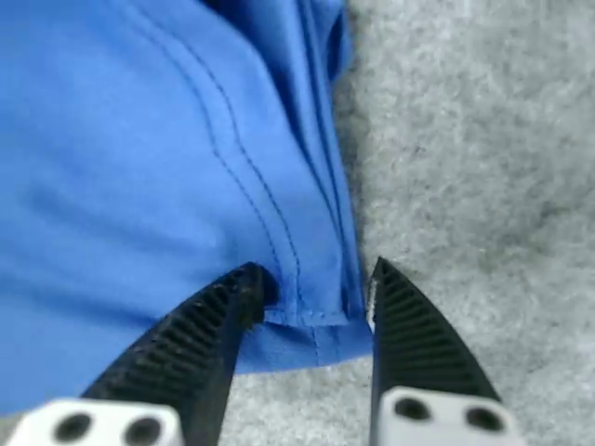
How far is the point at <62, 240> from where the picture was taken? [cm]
Approximately 12.4 cm.
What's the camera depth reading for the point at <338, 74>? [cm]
Approximately 9.4 cm.
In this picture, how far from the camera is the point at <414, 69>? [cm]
Approximately 9.4 cm.
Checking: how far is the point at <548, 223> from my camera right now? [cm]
Approximately 10.8 cm.
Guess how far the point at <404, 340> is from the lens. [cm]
Approximately 9.3 cm.
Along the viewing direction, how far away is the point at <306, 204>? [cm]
Approximately 10.6 cm.
